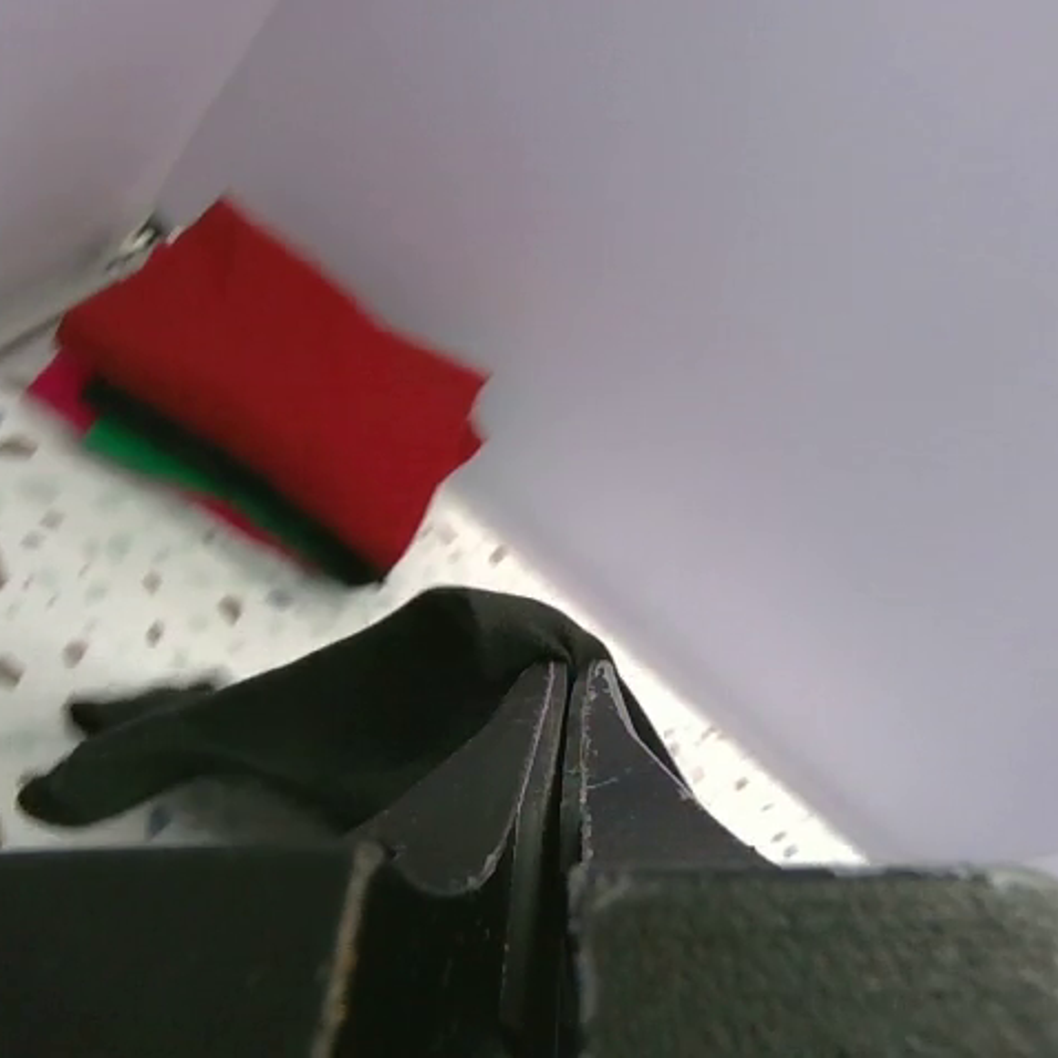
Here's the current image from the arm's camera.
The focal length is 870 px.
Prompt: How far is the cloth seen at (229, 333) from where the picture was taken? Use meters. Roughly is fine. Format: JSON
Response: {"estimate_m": 0.60}

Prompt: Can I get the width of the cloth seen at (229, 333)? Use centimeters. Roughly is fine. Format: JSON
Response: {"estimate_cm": 25}

